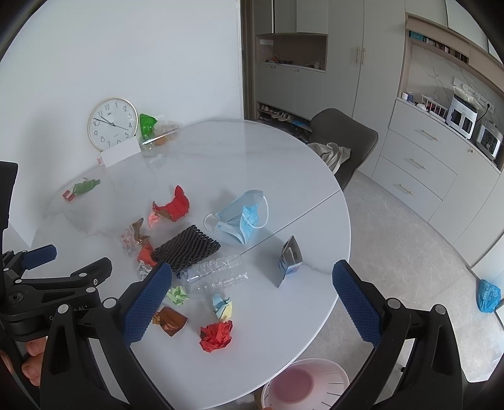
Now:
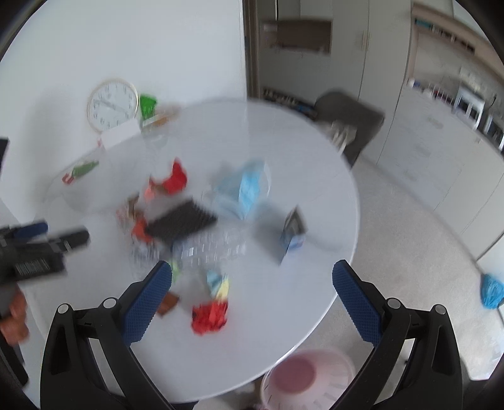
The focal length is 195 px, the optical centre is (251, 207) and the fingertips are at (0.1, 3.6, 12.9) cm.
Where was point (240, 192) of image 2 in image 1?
[241, 219]
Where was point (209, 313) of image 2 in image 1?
[216, 333]
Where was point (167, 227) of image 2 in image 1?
[173, 253]
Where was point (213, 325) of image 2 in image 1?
[220, 343]
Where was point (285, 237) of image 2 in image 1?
[283, 261]
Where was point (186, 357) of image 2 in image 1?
[195, 372]
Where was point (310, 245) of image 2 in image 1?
[306, 268]
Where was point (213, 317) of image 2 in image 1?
[220, 336]
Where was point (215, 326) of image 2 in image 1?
[221, 344]
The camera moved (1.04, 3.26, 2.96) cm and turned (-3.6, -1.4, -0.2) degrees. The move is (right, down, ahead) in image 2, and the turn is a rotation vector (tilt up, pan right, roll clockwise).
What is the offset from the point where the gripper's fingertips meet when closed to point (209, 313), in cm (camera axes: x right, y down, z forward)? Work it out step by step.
Match in image 1: (216, 333)
Lens distortion: too large to triangulate
Depth by eye ~ 24.8 cm
Right of the camera ~ -6.0 cm
Down from the camera ~ 15.4 cm
Offset = (right, down, depth) - fingertips = (-6.0, 15.4, 24.8) - (0.1, 3.6, 12.9) = (-6.1, 11.8, 11.9) cm
If I closed now, would that point be between the fingertips? no
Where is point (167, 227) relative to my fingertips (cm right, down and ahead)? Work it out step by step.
Match in image 1: (173, 253)
Lens distortion: too large to triangulate
Depth by eye ~ 33.5 cm
Right of the camera ~ -15.6 cm
Down from the camera ~ 3.7 cm
Offset = (right, down, depth) - fingertips = (-15.6, 3.7, 33.5) - (0.1, 3.6, 12.9) = (-15.7, 0.1, 20.6) cm
If I closed now, would that point be between the fingertips? no
